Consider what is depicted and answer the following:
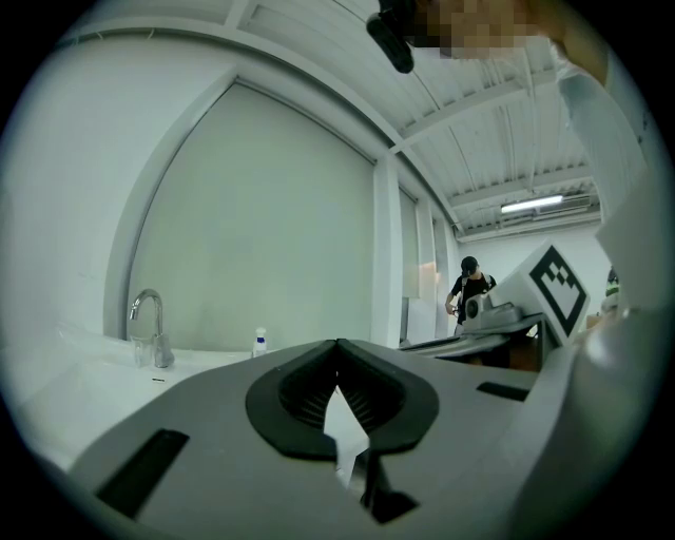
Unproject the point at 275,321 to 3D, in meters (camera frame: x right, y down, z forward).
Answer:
(-0.297, 0.270, 0.749)

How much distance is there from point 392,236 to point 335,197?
0.547 meters

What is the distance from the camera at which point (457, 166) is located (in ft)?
5.118

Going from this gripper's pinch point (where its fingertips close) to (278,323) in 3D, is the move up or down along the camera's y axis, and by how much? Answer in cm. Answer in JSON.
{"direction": "down", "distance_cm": 23.0}

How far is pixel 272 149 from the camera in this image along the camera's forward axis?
79.6cm

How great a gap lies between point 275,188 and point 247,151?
0.276 m

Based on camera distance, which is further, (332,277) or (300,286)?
(332,277)

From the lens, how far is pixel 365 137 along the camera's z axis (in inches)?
47.24

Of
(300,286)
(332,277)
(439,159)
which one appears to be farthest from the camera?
(439,159)

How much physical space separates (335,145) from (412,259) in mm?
1463

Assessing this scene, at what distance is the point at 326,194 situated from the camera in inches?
40.49

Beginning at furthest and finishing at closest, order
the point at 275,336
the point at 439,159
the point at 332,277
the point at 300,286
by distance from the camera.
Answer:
the point at 439,159 > the point at 332,277 > the point at 300,286 > the point at 275,336

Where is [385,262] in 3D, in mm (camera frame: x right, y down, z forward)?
(397, -43, 1216)

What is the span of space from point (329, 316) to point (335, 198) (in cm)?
80.8

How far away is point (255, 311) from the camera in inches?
27.33

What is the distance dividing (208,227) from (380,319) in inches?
47.77

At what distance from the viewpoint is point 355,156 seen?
1.296 m

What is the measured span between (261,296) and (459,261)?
3.795 meters

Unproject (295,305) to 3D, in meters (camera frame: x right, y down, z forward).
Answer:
(-0.210, 0.203, 0.827)

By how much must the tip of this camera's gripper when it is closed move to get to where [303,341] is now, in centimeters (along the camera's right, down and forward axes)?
(-18.5, 35.7, 71.9)

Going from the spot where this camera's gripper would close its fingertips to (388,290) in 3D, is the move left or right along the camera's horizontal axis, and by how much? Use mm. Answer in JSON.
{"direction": "right", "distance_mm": 395}

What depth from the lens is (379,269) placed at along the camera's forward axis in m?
1.244

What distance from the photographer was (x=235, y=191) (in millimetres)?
667

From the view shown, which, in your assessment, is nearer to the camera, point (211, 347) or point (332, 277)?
point (211, 347)

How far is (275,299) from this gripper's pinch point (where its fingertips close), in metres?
0.727

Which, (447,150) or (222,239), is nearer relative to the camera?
(222,239)

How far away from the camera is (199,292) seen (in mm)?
548
